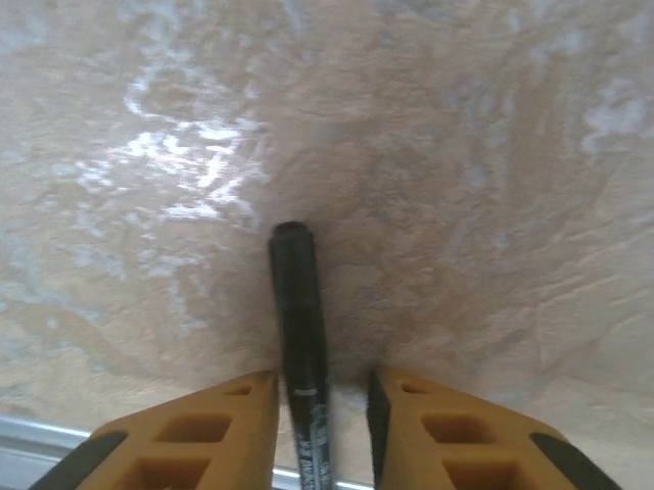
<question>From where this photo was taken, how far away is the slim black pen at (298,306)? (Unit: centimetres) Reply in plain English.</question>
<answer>7.5cm.</answer>
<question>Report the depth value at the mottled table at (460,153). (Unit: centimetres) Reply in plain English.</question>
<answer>The depth is 6.4cm.</answer>
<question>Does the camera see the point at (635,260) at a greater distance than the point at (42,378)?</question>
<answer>no</answer>
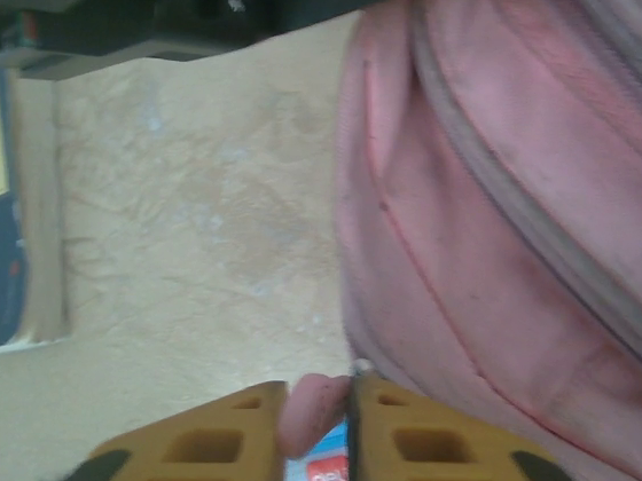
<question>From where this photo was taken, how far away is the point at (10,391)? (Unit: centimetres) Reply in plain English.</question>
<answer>23.5cm.</answer>
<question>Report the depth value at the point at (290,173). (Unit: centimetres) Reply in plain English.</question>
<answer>The depth is 19.8cm.</answer>
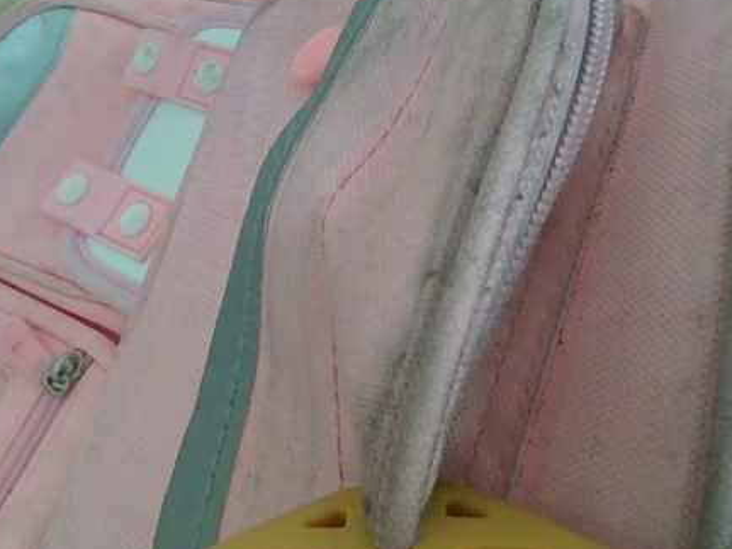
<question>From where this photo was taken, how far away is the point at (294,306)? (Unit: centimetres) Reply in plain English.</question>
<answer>11.7cm.</answer>
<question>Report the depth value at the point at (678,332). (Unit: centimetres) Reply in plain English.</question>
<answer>The depth is 8.0cm.</answer>
